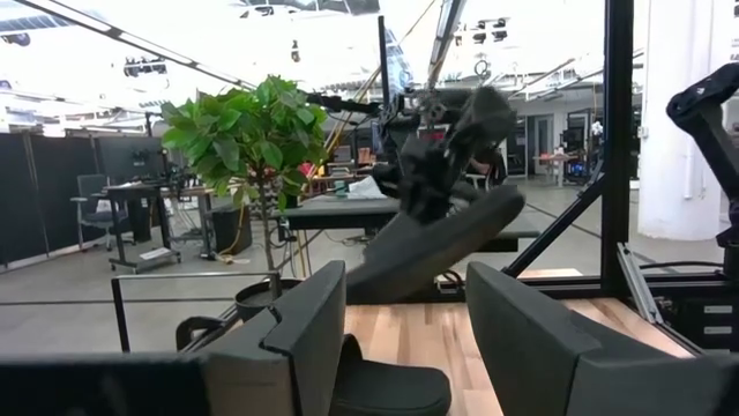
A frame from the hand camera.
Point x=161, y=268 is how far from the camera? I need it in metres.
3.648 metres
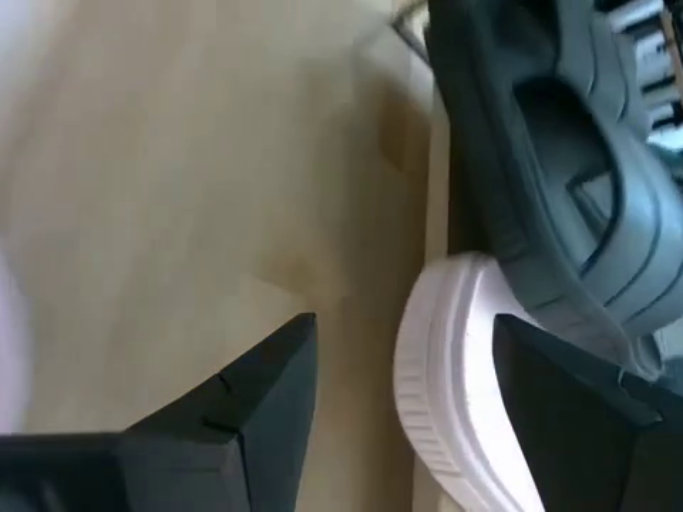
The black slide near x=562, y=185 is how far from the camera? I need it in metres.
0.176 metres
